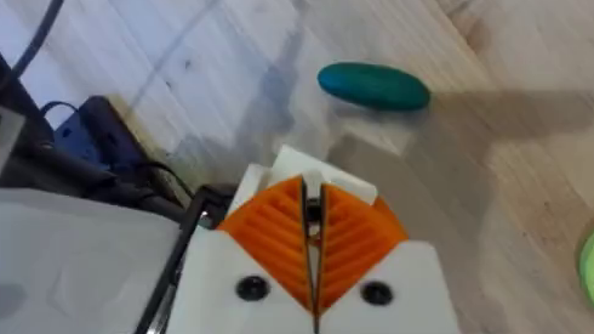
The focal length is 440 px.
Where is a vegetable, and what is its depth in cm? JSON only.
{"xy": [373, 84], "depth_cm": 34.4}
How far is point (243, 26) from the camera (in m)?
0.391
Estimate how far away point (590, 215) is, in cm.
34.4
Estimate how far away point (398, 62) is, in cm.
36.4
